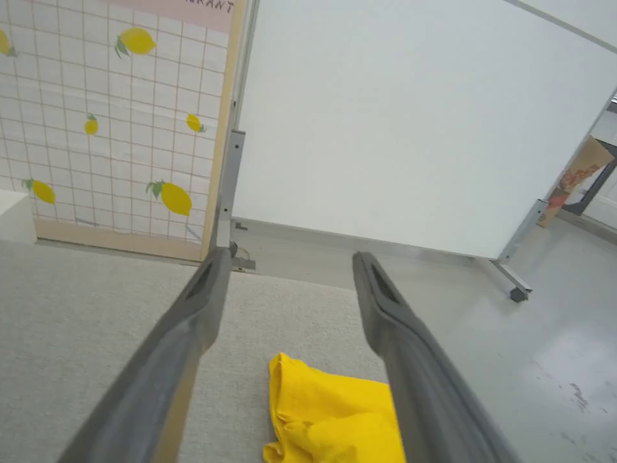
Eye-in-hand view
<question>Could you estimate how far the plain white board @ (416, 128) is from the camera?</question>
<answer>~105.1 cm.</answer>
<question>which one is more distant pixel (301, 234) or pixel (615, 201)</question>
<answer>Pixel (615, 201).</answer>
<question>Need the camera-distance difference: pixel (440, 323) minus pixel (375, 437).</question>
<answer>~85.1 cm.</answer>
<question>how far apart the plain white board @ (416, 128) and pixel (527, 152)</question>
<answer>~44.2 cm.</answer>
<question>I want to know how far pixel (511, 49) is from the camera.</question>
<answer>~96.9 cm.</answer>
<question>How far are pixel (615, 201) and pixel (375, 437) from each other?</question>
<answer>~323.2 cm.</answer>
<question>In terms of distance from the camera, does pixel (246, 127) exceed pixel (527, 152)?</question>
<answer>Nope.</answer>
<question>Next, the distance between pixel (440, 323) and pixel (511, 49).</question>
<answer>~86.6 cm.</answer>
